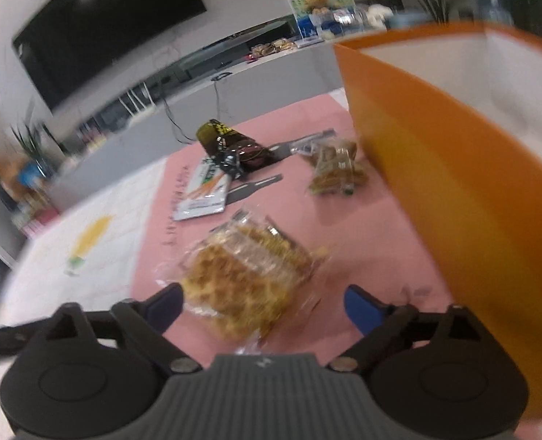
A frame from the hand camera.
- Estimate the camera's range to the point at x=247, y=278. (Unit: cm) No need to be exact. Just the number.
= 17
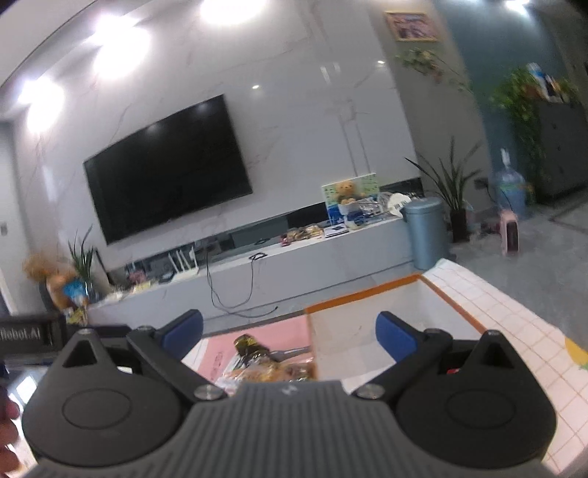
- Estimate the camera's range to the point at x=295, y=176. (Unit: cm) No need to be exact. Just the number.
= 184
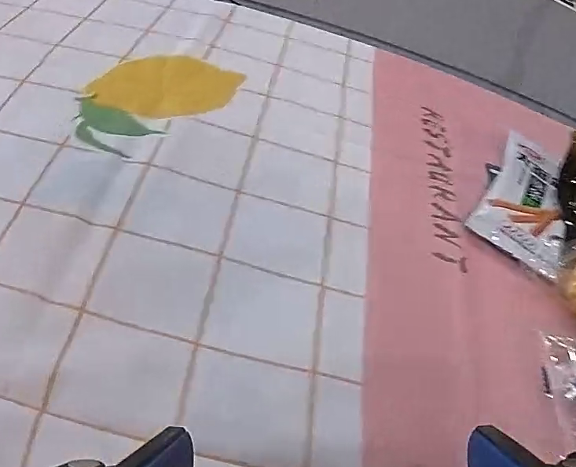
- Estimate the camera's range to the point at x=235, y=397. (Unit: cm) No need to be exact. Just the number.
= 22
